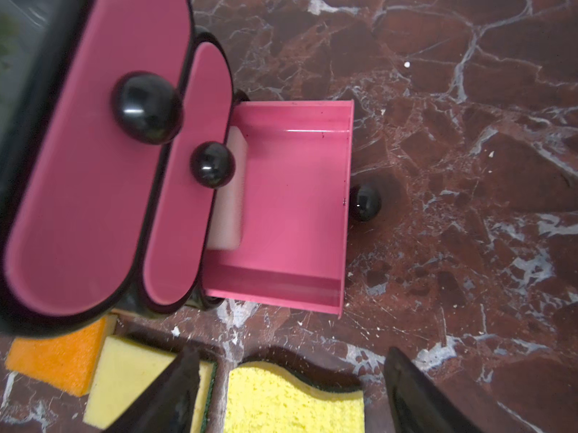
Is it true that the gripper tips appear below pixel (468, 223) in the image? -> yes
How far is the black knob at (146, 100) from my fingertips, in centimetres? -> ~11.9 centimetres
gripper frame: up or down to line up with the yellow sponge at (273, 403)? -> down
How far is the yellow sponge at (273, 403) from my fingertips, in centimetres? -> ~12.9 centimetres
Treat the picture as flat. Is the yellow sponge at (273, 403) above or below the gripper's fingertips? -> below
